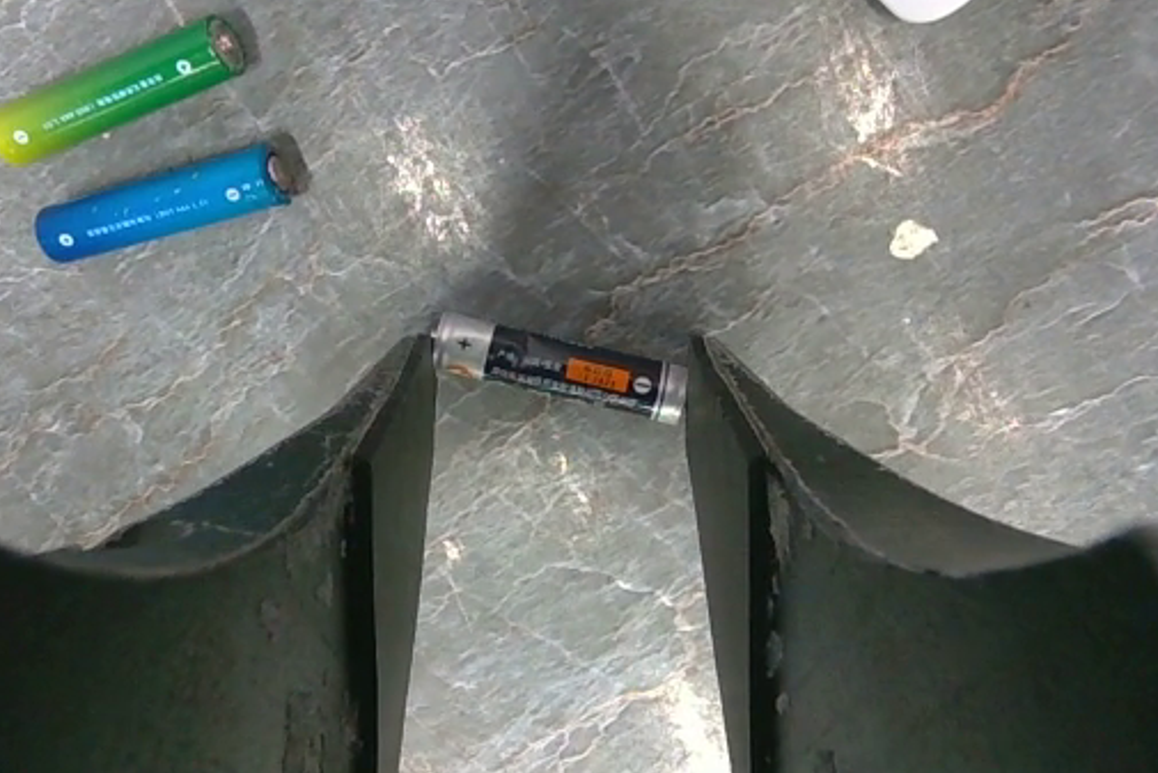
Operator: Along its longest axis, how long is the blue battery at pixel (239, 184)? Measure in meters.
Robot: 0.044 m
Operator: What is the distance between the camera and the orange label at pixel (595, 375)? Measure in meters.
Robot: 0.149 m
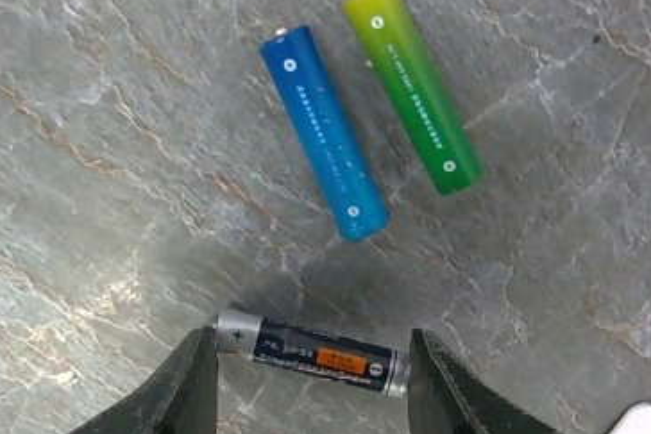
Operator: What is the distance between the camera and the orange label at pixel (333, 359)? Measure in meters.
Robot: 0.150 m
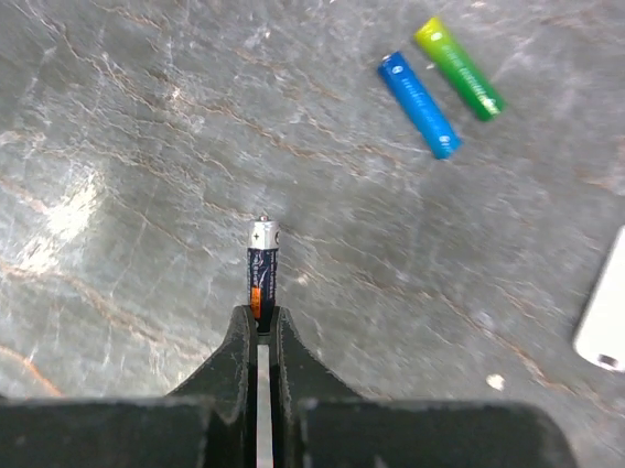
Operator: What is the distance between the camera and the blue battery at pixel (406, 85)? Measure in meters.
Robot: 0.156 m
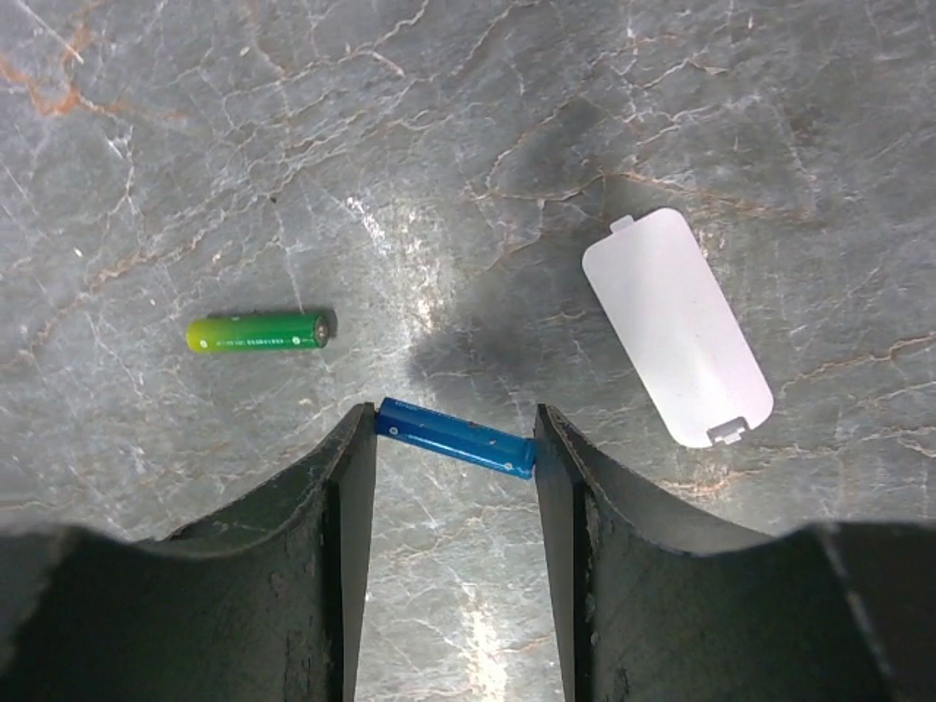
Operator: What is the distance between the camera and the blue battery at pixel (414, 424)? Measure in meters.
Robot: 0.147 m
